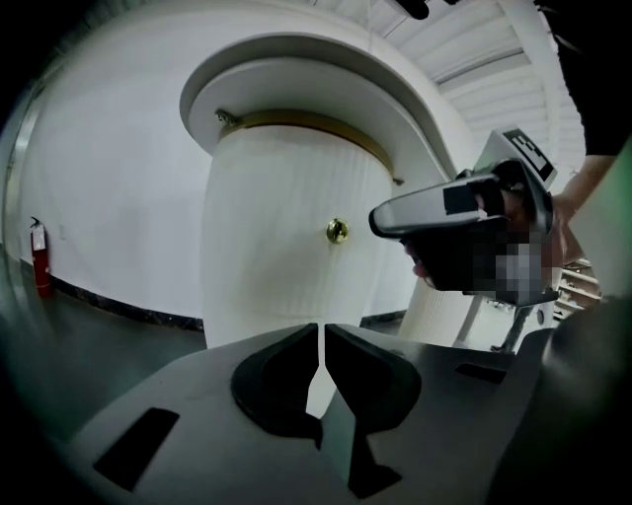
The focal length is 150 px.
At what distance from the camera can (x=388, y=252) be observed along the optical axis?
92.0cm

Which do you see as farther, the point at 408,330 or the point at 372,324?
the point at 372,324

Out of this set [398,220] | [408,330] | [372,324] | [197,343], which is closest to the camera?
[398,220]

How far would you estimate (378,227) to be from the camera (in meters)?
0.11

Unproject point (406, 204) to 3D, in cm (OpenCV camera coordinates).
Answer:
(6.5, -3.5, 9.9)

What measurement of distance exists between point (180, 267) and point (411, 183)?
870 millimetres

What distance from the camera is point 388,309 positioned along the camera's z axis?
3.455 ft

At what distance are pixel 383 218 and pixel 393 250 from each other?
931 millimetres

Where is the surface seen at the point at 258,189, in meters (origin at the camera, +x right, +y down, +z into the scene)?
(-0.067, -0.069, 0.153)

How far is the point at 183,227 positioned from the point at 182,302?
34.6 cm

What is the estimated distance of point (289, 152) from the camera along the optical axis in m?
0.15

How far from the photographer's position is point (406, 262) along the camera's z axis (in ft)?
3.28

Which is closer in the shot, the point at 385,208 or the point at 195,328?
the point at 385,208

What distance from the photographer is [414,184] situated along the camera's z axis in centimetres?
29.5

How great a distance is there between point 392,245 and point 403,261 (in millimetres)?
185

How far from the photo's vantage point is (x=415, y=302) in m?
0.65

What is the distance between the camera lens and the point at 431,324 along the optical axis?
0.54 metres
